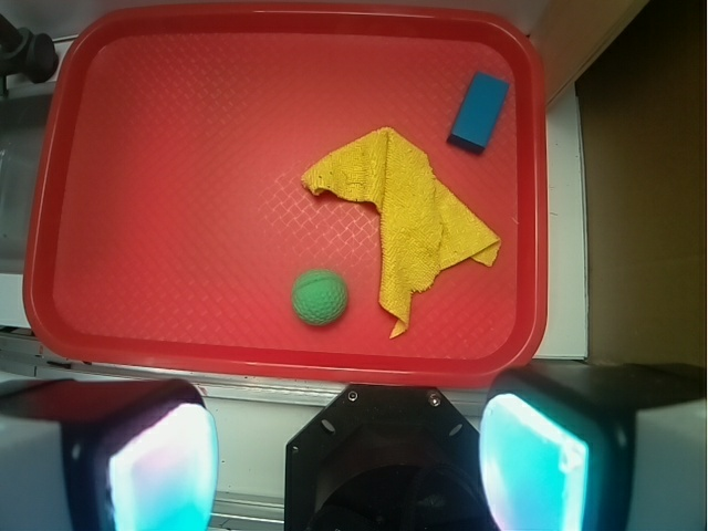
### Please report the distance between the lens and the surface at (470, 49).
approx. 30.9cm

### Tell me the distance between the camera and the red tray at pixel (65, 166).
approx. 30.1cm

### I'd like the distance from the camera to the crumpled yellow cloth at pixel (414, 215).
approx. 28.0cm

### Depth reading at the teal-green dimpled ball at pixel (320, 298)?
approx. 25.2cm

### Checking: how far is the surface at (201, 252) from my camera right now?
approx. 29.3cm

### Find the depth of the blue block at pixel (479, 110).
approx. 29.0cm

